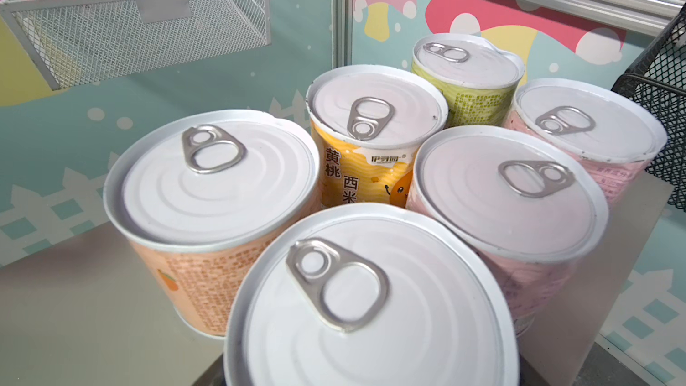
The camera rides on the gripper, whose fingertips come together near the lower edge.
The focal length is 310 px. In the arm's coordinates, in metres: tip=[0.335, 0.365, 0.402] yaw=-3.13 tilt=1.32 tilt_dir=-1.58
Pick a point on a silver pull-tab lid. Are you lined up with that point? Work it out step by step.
Silver pull-tab lid: pixel (312, 277)
Spot straight below the gripper: (367, 363)
Gap right in the picture ≈ -0.018 m
Gap up in the picture ≈ 0.014 m
Picture right, in the arm's axes = (cos(yaw), sin(yaw)) = (cos(-3.13), sin(-3.13)) = (-1.000, -0.012)
Picture up, in the arm's axes = (-sin(yaw), cos(yaw)) = (0.012, -1.000)
Move = gap right × picture right + gap up × picture up = -0.018 × (-1.000, -0.012) + 0.014 × (0.012, -1.000) = (0.018, -0.014) m
Goal = tip + move = (0.335, 0.365) + (0.018, -0.014) = (0.353, 0.351) m
Length of the move = √(0.018² + (-0.014)²) = 0.023 m
Lined up (within 0.02 m)? 0.023 ≥ 0.02, so no
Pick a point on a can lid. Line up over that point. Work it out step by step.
Can lid: pixel (598, 125)
Spot straight below the gripper: (367, 363)
Gap right in the picture ≈ 0.120 m
Gap up in the picture ≈ 0.103 m
Picture right, in the arm's axes = (cos(yaw), sin(yaw)) = (cos(-3.13), sin(-3.13)) = (-1.000, -0.012)
Picture up, in the arm's axes = (-sin(yaw), cos(yaw)) = (0.012, -1.000)
Move = gap right × picture right + gap up × picture up = 0.120 × (-1.000, -0.012) + 0.103 × (0.012, -1.000) = (-0.119, -0.104) m
Goal = tip + move = (0.335, 0.365) + (-0.119, -0.104) = (0.216, 0.261) m
Length of the move = √((-0.119)² + (-0.104)²) = 0.158 m
Lined up before moving (within 0.02 m)? 0.158 ≥ 0.02, so no
